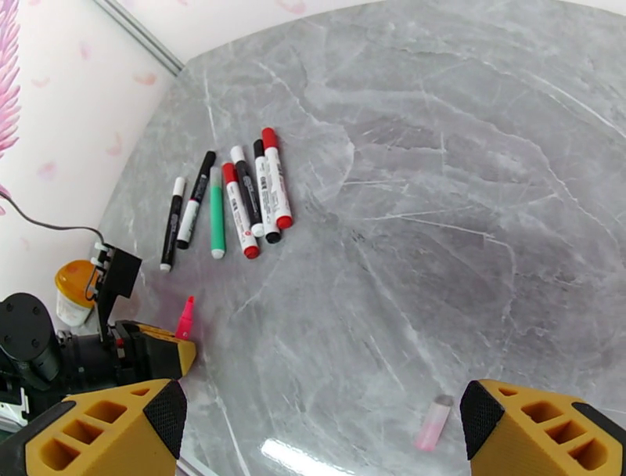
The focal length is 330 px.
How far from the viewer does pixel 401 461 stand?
0.669ft

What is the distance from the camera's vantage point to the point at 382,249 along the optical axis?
0.928 feet

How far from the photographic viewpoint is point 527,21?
0.296 m

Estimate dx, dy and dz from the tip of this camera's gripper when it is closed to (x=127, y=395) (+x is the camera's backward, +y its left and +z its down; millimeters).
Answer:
(19, 56, -6)

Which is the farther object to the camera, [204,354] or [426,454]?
[204,354]

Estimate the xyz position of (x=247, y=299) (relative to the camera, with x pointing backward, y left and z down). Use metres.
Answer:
(-0.328, 0.075, 0.060)

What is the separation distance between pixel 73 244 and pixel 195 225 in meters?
0.432

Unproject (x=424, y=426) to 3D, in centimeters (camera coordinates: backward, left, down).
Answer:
(-20.4, -7.5, 13.6)

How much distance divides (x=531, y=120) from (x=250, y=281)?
32.8 centimetres

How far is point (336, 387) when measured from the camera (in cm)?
25.3

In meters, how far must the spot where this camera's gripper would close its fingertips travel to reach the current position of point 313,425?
0.191

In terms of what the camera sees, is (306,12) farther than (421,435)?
Yes

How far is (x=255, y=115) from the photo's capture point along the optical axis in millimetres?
446

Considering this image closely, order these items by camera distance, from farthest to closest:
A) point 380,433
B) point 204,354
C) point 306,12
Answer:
point 306,12 → point 204,354 → point 380,433

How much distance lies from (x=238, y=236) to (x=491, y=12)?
46.2 centimetres

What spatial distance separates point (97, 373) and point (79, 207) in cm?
53.0

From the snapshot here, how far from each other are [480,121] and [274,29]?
1.566 ft

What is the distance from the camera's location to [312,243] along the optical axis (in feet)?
1.040

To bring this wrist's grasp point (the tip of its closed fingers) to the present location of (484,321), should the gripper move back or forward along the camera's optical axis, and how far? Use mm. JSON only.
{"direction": "forward", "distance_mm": 131}

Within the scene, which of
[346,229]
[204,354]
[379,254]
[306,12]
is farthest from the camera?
[306,12]

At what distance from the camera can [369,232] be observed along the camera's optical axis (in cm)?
29.4

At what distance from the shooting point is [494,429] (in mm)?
69

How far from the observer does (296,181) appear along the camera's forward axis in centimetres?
35.8

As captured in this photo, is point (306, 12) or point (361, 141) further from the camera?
point (306, 12)

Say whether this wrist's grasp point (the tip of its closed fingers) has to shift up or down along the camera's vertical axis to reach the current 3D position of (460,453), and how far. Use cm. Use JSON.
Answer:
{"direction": "down", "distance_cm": 10.9}

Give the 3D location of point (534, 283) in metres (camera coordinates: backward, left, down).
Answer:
(-0.211, -0.161, 0.033)

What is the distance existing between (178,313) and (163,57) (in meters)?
0.678
